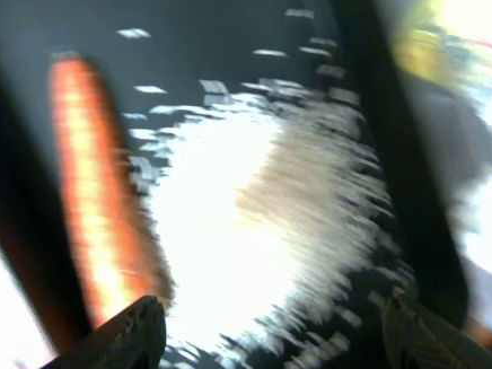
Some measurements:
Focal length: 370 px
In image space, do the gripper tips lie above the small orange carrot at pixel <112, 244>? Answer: No
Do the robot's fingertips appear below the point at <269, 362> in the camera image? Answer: No
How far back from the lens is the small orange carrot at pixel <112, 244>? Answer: About 6.3 inches
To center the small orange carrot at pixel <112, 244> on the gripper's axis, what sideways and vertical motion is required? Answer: Left 2.7 inches, then down 0.8 inches
